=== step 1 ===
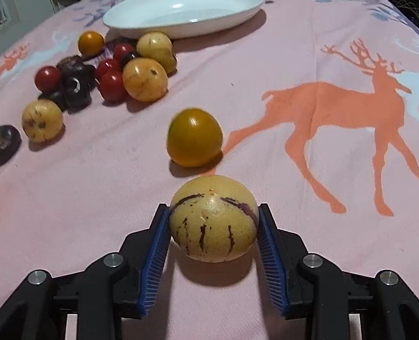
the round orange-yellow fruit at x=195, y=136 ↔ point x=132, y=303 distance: 11 cm
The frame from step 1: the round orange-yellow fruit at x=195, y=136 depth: 16 cm
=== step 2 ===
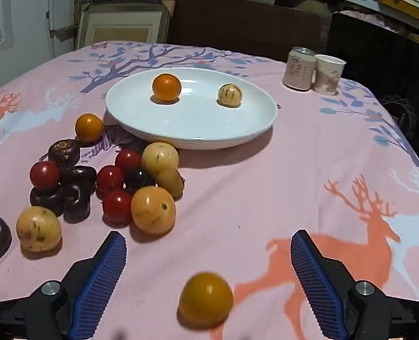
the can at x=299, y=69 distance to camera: 53 cm
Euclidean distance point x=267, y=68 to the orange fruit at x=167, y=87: 36 cm
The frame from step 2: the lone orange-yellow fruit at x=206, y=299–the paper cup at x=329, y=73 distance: 55 cm
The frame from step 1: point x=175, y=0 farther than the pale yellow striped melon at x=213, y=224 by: 32 cm
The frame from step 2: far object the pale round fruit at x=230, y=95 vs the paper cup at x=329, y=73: the paper cup
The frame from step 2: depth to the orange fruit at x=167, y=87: 41 cm
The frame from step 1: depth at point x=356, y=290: 7 cm
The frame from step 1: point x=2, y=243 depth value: 14 cm
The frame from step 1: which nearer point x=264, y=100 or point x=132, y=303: point x=132, y=303
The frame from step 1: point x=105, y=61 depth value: 25 cm
